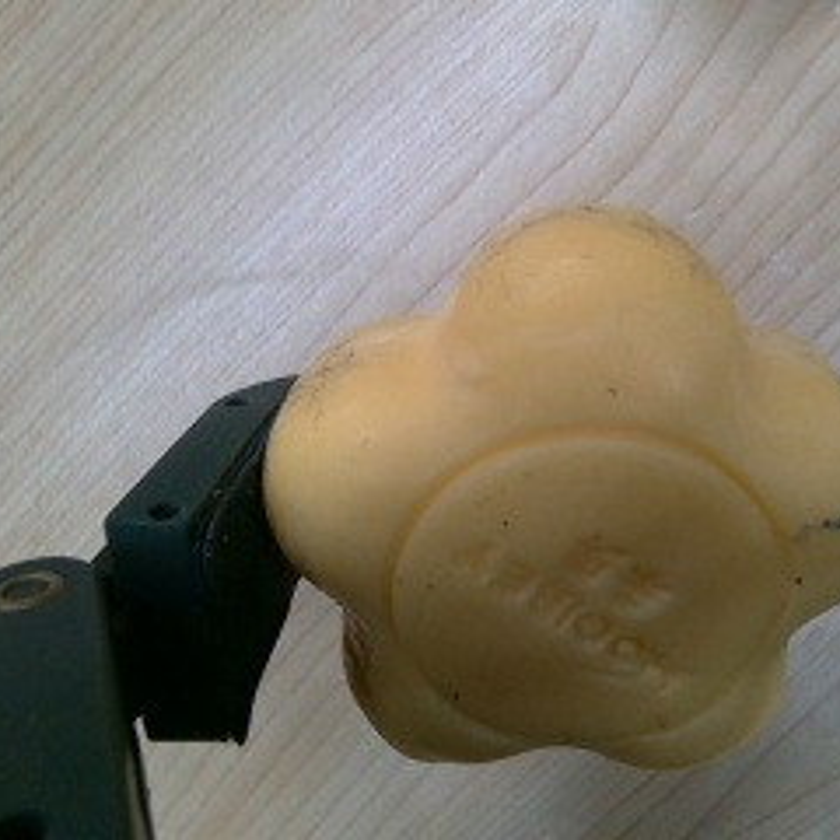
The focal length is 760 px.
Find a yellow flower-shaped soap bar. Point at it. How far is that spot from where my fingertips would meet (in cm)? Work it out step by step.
Where the fingertips would meet: at (548, 470), depth ≈ 11.4 cm
Yellow flower-shaped soap bar: at (589, 481), depth ≈ 5.7 cm
Ahead = object depth - fingertip depth = 5.7 - 11.4 = -5.7 cm
Right of the fingertips ≈ -0.2 cm
Down from the fingertips ≈ -0.3 cm
Total distance = √(ahead² + right² + down²) = √((-5.7)² + (-0.2)² + (-0.3)²) = 5.7 cm
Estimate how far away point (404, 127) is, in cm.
13.5
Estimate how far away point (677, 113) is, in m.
0.133
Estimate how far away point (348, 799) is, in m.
0.158
